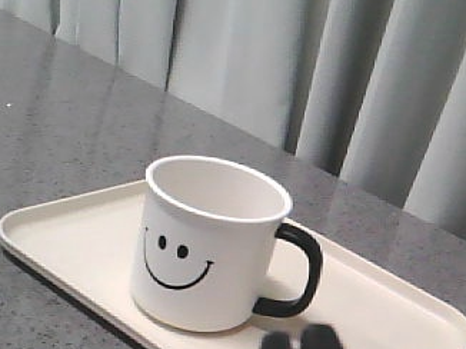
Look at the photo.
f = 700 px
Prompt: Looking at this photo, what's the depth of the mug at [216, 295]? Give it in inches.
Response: 16.9

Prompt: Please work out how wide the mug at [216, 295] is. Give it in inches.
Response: 4.6

